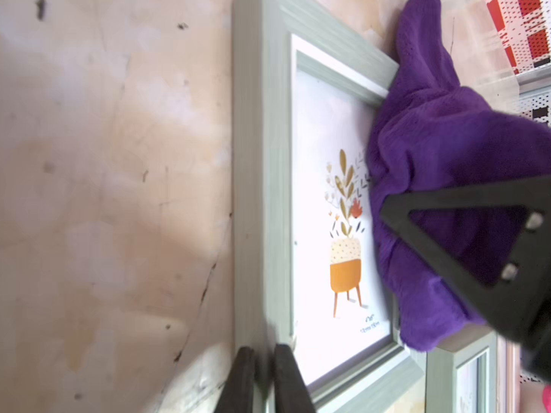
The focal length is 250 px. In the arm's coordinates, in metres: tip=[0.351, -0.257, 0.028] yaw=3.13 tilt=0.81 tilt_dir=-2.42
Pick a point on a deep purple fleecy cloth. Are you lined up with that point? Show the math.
Deep purple fleecy cloth: pixel (440, 143)
Spot straight below the gripper: (260, 358)
Offset right in the image: about 0.090 m
Offset up in the image: about 0.086 m
Image right, in the arm's axes = (cos(yaw), sin(yaw)) = (cos(3.13), sin(3.13)) = (-1.000, 0.012)
Image up, in the arm's axes = (-sin(yaw), cos(yaw)) = (-0.012, -1.000)
Move = offset right * image right + offset up * image up = 0.090 * (-1.000, 0.012) + 0.086 * (-0.012, -1.000) = (-0.091, -0.085) m
Goal = tip + move = (0.351, -0.257) + (-0.091, -0.085) = (0.260, -0.342) m
Length of the move = sqrt((-0.091)^2 + (-0.085)^2) = 0.125 m
Lined up (within 0.02 m)? 0.125 >= 0.02, so no
